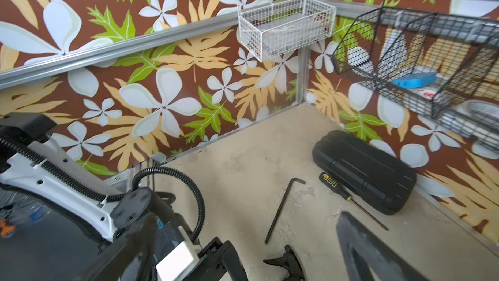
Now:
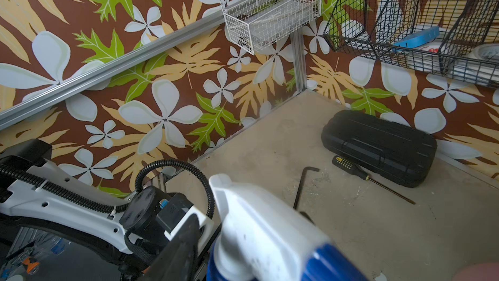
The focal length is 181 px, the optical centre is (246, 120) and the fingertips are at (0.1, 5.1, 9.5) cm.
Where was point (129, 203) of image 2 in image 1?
[121, 196]
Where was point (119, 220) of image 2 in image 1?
[109, 213]
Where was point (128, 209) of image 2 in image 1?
[121, 205]
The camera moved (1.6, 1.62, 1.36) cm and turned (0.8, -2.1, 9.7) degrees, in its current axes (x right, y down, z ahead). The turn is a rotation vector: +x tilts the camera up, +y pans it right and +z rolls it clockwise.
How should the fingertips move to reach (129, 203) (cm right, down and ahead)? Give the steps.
In image 1: (121, 196)
Lens distortion: small
With the camera's turn undone = (121, 196) rotated by (-0.8, 2.1, -9.7) degrees = (144, 216)
Parallax in x = 144 − 129 = 15 px
Pixels from centre = 144 − 246 = -102 px
Depth = (focal length × move right − pixels from centre × move ahead) / parallax = (181 × 1.6 − (-102) × 1.36) / 15 = (289.6 − (-138.72)) / 15 = 428.32 / 15 = 28.6 cm
Right of the camera ≈ -18.5 cm
Down from the camera ≈ 12.3 cm
From the fingertips = (right, down, depth) − fingertips = (-18.5, 12.3, 28.6) − (0.1, 5.1, 9.5) = (-18.6, 7.2, 19.1) cm
Between the fingers? no
